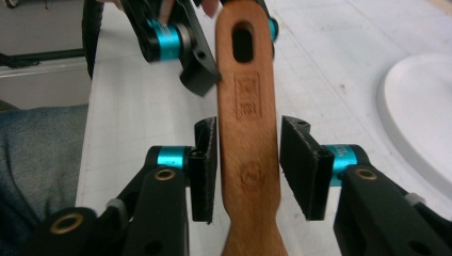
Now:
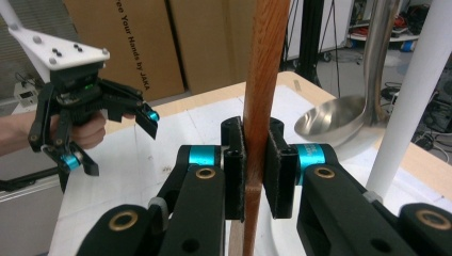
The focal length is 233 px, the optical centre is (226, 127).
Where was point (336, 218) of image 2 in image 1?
on the gripper
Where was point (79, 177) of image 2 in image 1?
[115, 23]
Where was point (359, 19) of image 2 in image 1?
out of view
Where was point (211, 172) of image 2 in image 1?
on the gripper
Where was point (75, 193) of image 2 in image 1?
[112, 38]
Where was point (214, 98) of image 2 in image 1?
out of view
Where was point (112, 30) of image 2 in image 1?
out of view
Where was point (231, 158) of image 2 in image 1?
on the gripper
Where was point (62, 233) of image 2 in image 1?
[104, 75]
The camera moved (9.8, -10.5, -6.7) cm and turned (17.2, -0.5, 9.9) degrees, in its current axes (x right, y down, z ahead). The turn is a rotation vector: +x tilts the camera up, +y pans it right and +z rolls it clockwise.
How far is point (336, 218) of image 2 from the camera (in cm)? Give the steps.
Same point in image 1: it moves with the camera, so can't triangulate
Estimated depth ≈ 5.1 cm
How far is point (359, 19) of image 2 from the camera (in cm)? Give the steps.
Same point in image 1: out of view, so can't triangulate
Estimated depth ≈ 260.9 cm
